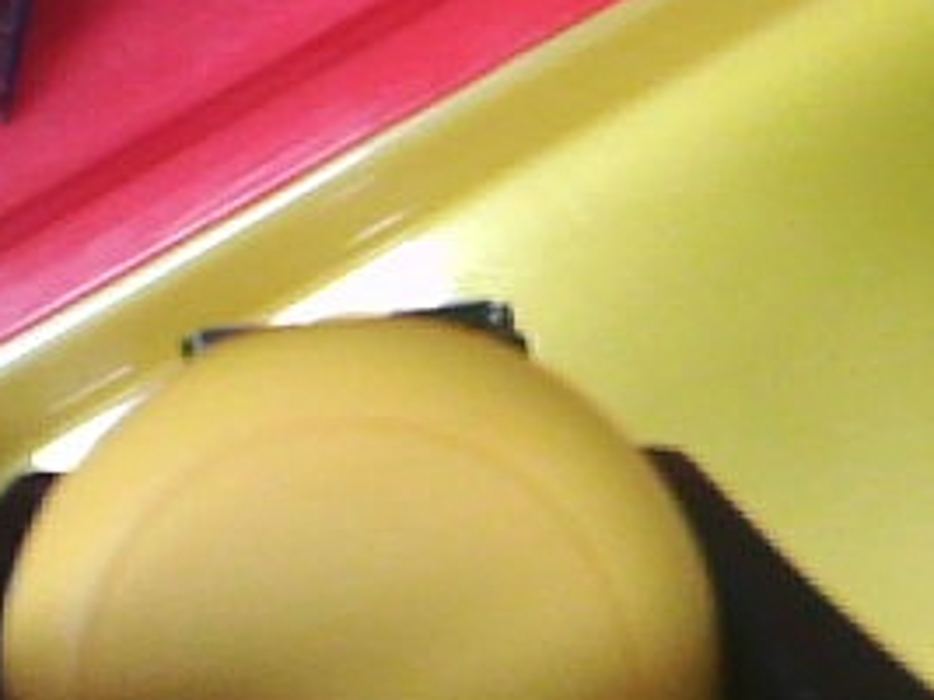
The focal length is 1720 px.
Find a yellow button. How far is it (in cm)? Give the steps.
Pixel: (365, 621)
Edge pixels: (1, 661), (718, 661)
Size in the image = 718 − 1 = 717 px
True size ≈ 3.6 cm
Distance from the camera = focal length × true size / size in the image = 1720 × 3.6 / 717 = 8.6 cm
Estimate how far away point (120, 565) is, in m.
0.087
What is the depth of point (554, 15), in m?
0.266
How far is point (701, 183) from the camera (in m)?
0.290
